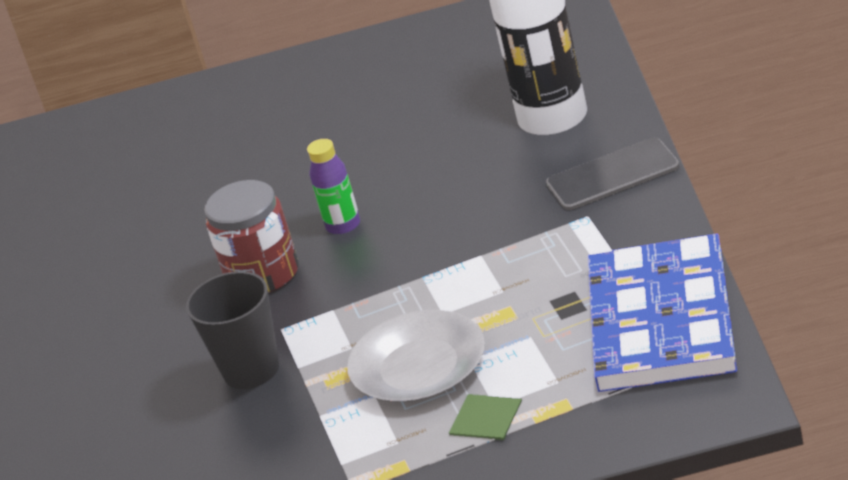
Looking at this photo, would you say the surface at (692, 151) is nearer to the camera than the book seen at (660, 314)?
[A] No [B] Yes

A

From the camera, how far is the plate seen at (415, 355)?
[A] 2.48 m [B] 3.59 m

A

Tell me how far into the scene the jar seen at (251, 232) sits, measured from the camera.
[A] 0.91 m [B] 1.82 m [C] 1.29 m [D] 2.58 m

D

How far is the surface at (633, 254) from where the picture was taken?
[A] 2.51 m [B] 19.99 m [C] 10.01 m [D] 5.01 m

A

